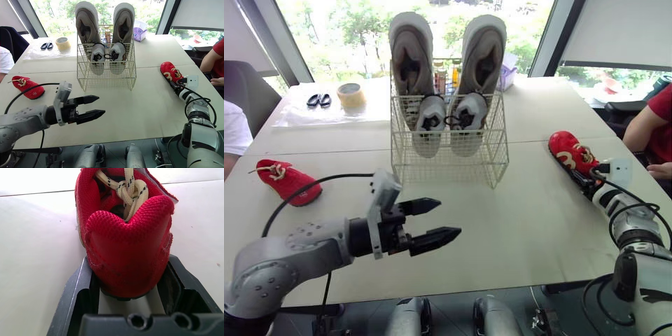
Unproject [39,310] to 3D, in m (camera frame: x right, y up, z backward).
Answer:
(-0.047, -0.038, -0.088)

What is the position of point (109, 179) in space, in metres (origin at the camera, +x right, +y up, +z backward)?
(-0.002, 0.047, -0.089)

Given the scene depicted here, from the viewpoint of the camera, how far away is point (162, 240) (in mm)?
62

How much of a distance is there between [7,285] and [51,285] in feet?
0.11

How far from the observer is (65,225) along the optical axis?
0.461ft

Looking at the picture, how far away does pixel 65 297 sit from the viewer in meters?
0.06

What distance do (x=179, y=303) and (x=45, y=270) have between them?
0.313 ft

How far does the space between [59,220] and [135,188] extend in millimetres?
96

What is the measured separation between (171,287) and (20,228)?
0.493 feet

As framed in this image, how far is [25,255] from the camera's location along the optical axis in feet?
0.39

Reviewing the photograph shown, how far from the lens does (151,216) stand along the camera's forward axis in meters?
0.06

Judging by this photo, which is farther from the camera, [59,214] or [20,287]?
[59,214]

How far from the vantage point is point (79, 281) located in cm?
6.7

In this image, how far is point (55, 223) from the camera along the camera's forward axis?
0.14m

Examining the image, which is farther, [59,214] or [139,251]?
[59,214]

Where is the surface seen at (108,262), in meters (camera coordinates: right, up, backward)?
(-0.002, -0.005, -0.061)

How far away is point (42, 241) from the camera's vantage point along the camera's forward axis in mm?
127

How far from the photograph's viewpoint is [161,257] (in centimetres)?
6.6

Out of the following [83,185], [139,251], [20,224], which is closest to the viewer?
[139,251]

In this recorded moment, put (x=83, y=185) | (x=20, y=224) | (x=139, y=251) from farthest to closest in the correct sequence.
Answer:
1. (x=20, y=224)
2. (x=83, y=185)
3. (x=139, y=251)

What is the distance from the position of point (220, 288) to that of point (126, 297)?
0.219 ft

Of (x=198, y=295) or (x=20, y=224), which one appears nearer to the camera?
(x=198, y=295)
